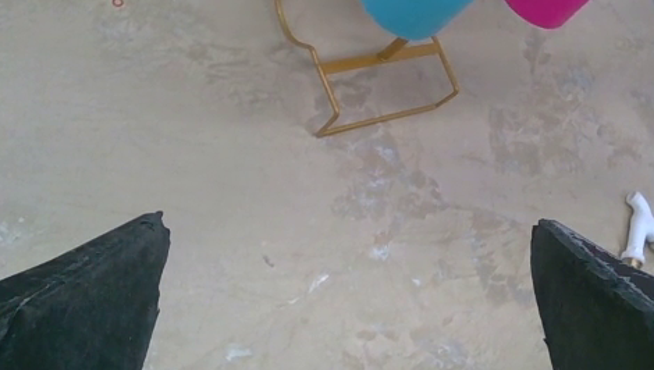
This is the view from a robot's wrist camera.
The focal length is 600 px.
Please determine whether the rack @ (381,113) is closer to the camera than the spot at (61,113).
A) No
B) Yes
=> A
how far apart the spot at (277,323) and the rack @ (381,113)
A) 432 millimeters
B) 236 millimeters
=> B
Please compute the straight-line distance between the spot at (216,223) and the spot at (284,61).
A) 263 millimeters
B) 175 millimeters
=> B
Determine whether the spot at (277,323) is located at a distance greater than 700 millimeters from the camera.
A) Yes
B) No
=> B
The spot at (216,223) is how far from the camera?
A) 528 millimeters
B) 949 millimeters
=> A
